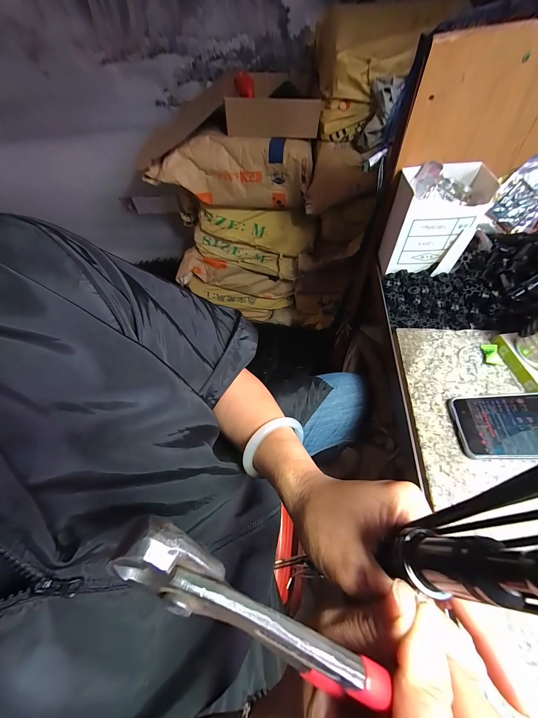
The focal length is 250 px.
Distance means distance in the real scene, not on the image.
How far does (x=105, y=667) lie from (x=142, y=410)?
0.504 feet

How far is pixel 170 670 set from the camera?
18.6 cm

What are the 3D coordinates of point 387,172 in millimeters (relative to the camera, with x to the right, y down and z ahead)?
(201, -315, 432)

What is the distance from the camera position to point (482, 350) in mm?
371

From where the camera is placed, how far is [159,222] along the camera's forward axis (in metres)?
1.578

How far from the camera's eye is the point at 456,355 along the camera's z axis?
37.3cm

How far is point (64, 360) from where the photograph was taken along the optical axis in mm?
152

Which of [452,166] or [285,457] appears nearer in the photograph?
[285,457]

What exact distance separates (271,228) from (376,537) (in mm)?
1032

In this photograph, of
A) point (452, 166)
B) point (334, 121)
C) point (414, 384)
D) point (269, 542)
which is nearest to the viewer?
point (269, 542)

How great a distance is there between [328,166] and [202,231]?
0.531 metres

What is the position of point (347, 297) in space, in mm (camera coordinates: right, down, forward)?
(243, -189, 786)

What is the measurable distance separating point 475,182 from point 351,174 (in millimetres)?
469

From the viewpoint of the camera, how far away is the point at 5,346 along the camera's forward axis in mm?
135

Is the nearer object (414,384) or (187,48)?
(414,384)

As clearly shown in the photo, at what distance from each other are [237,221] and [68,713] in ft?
3.583

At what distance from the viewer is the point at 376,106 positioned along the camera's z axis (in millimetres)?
678

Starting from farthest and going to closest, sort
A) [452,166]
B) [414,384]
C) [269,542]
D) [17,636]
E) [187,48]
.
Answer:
[187,48], [452,166], [414,384], [269,542], [17,636]

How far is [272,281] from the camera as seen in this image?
1246 millimetres

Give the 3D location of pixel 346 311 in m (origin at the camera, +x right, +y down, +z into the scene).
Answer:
(0.252, -0.153, 0.823)

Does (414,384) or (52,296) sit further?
(414,384)

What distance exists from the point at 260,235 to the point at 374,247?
54.7 cm

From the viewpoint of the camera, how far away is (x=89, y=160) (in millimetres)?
1367
